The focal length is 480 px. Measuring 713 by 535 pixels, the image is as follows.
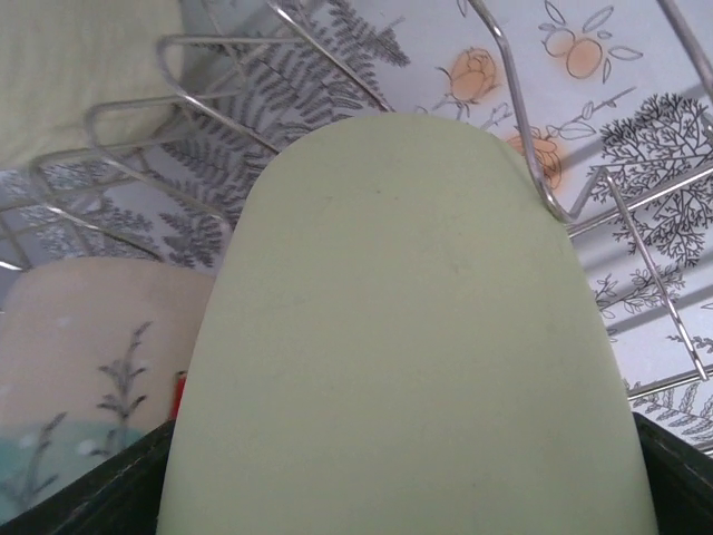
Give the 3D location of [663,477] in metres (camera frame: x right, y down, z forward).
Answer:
(0.046, 0.031, 0.068)

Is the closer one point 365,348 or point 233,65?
point 365,348

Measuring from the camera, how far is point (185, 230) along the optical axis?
242 mm

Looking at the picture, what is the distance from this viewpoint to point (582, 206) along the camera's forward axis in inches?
6.78

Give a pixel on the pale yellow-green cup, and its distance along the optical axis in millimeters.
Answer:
(400,334), 64 millimeters

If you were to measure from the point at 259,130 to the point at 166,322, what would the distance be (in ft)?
0.35

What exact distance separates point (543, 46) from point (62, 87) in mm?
152

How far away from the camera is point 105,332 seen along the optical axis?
13.1cm

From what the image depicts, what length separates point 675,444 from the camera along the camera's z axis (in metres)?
0.07

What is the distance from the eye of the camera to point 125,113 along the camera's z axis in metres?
0.17

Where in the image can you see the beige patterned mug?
[54,380]

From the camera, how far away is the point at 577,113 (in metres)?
0.17

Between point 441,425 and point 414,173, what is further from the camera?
point 414,173

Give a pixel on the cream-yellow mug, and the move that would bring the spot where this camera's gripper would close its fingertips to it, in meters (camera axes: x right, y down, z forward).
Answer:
(21, 78), offset (-0.096, -0.083, 0.036)

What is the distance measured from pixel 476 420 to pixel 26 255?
307 mm

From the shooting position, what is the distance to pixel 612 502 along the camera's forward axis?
6.0 centimetres

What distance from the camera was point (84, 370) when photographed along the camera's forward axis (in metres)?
0.13

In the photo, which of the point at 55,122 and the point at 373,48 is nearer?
the point at 55,122

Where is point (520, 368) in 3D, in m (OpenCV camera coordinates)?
(0.022, 0.013, 0.063)
